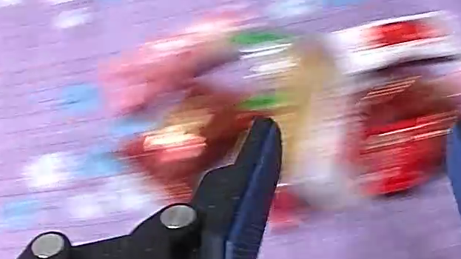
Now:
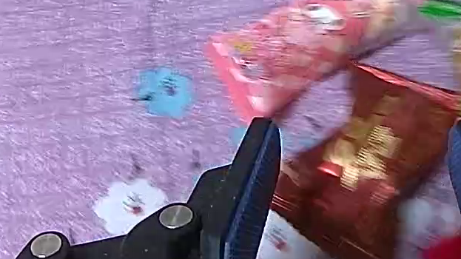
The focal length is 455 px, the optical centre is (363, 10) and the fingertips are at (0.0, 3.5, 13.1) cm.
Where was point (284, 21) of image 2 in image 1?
[140, 55]
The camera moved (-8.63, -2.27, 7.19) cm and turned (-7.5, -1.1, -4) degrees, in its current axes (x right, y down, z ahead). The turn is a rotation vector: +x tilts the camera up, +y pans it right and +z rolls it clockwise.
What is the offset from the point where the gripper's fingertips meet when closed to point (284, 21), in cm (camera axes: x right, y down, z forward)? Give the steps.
In image 1: (140, 55)
Lens distortion: too large to triangulate
Estimated depth ~ 17.2 cm
Right of the camera = (x - centre x) * depth / focal length = (284 - 363) * 17.2 / 455 = -3.0 cm
Down from the camera = (y - centre y) * depth / focal length = (21 - 10) * 17.2 / 455 = 0.4 cm
From the fingertips = (right, down, depth) - fingertips = (-3.0, 0.4, 17.2) - (0.0, 3.5, 13.1) = (-3.0, -3.1, 4.1) cm
Between the fingers? no
